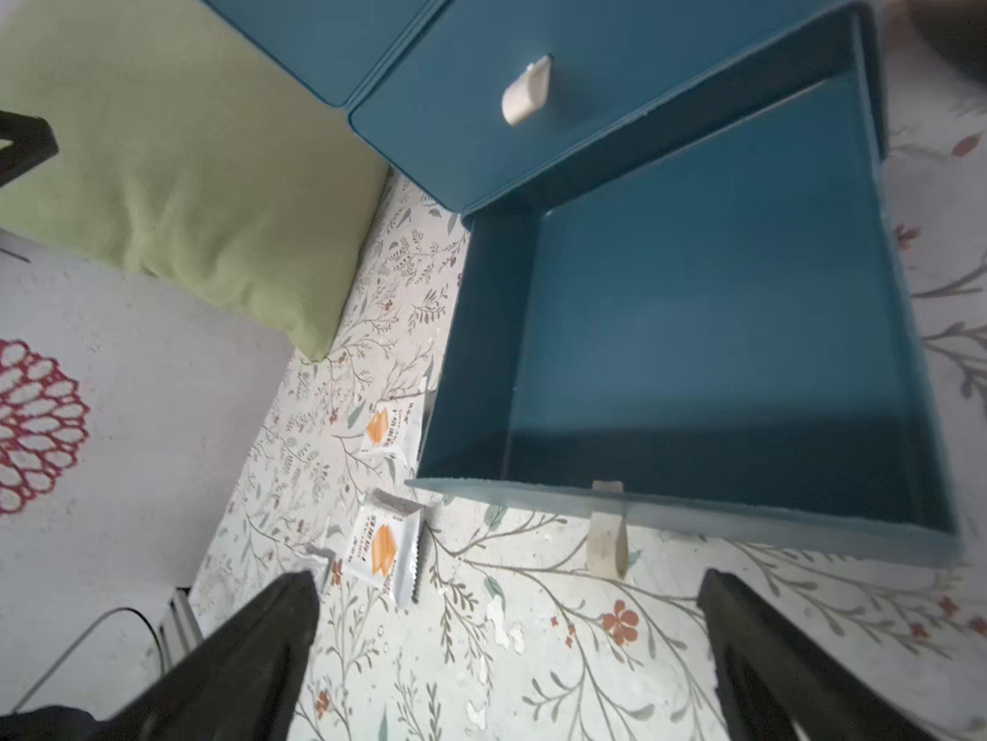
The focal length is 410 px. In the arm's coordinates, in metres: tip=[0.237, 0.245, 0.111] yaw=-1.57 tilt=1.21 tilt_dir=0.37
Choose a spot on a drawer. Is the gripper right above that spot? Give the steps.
Drawer: at (629, 52)
Going straight down, the gripper lands at: (695, 627)
Gap right in the picture ≈ 0.059 m (measured in the arm's xy plane; from this camera angle, the point appears left of the landing spot)
Gap up in the picture ≈ 0.160 m
Picture right, in the arm's axes = (cos(yaw), sin(yaw)) = (cos(-1.57), sin(-1.57)) = (0.001, -1.000)
Picture up, in the arm's axes = (-sin(yaw), cos(yaw)) = (1.000, 0.001)
Move = gap right × picture right + gap up × picture up = 0.059 × (0.001, -1.000) + 0.160 × (1.000, 0.001) = (0.160, -0.059) m
Target = tip + move = (0.237, 0.245) + (0.160, -0.059) = (0.397, 0.186) m
Length of the move = √(0.160² + (-0.059)²) = 0.171 m
Lined up (within 0.02 m)? 0.171 ≥ 0.02, so no
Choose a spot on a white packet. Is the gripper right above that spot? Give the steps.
White packet: at (382, 551)
Going straight down, the gripper lands at: (695, 627)
Gap right in the picture ≈ -0.192 m
Gap up in the picture ≈ 0.046 m
Picture right, in the arm's axes = (cos(yaw), sin(yaw)) = (cos(-1.57), sin(-1.57)) = (0.001, -1.000)
Picture up, in the arm's axes = (-sin(yaw), cos(yaw)) = (1.000, 0.001)
Move = gap right × picture right + gap up × picture up = -0.192 × (0.001, -1.000) + 0.046 × (1.000, 0.001) = (0.046, 0.192) m
Target = tip + move = (0.237, 0.245) + (0.046, 0.192) = (0.283, 0.437) m
Length of the move = √(0.046² + 0.192²) = 0.197 m
Lined up (within 0.02 m)? 0.197 ≥ 0.02, so no
